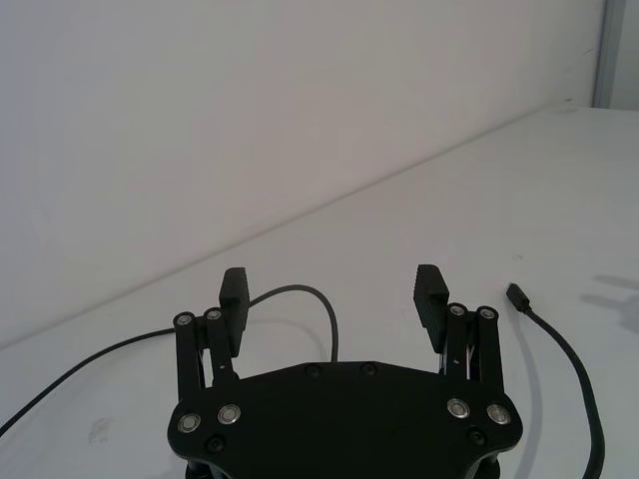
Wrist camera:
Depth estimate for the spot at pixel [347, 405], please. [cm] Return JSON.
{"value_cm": 10.5}
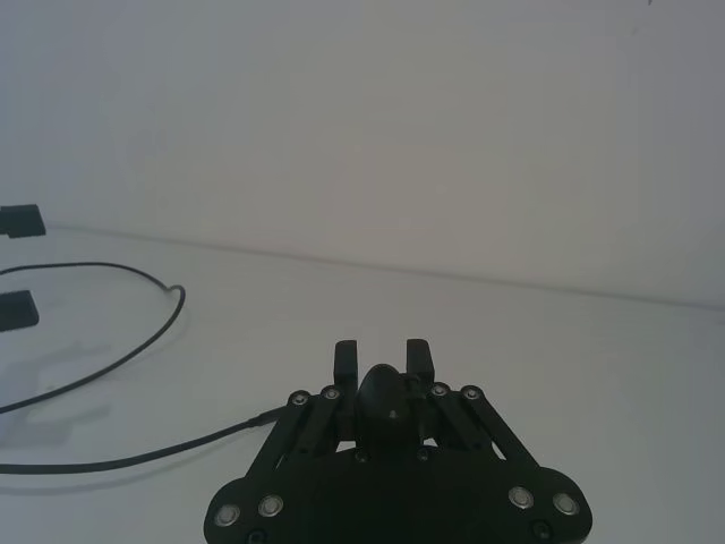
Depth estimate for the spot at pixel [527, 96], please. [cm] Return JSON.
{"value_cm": 46.8}
